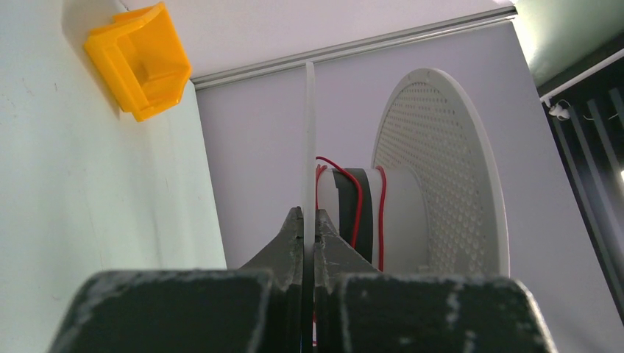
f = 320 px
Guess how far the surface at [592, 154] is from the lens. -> approx. 194.2 cm
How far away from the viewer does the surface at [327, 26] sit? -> approx. 78.1 cm
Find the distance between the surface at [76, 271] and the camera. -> approx. 31.1 cm
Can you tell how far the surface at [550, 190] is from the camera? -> approx. 83.5 cm
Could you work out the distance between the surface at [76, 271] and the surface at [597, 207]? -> approx. 261.2 cm
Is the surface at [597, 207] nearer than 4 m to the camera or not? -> yes
